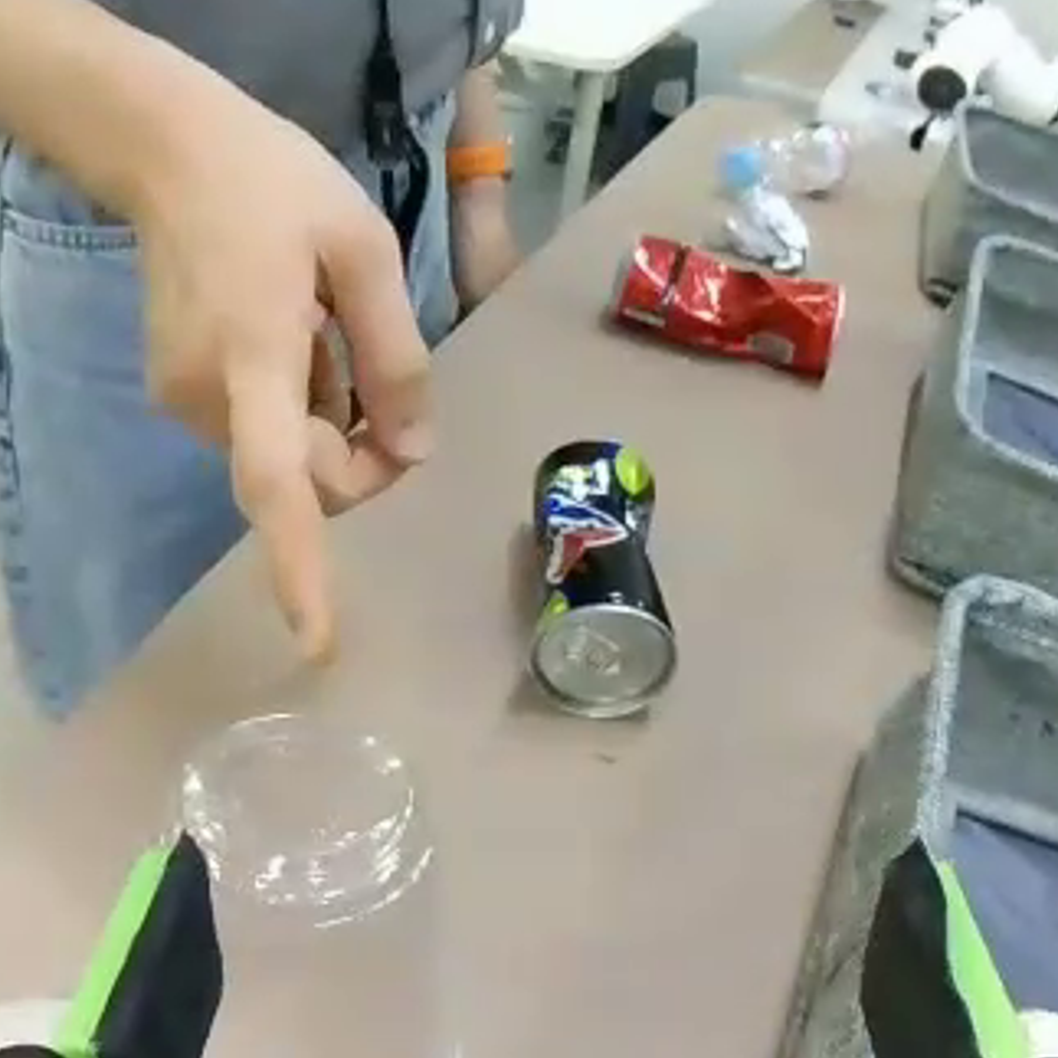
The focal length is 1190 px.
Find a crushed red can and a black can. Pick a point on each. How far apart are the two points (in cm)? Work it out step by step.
Crushed red can: pixel (686, 296), depth ~ 63.1 cm
Black can: pixel (607, 633), depth ~ 40.1 cm
Difference in the image plane ~ 18.7 cm
Depth difference = 63.1 - 40.1 = 23.0 cm
Distance = sqrt(difference in the image plane**2 + depth difference**2) = sqrt(18.7**2 + 23.0**2) = 29.6 cm
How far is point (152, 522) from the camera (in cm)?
64.8
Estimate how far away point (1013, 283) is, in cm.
66.2
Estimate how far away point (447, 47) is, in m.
0.559
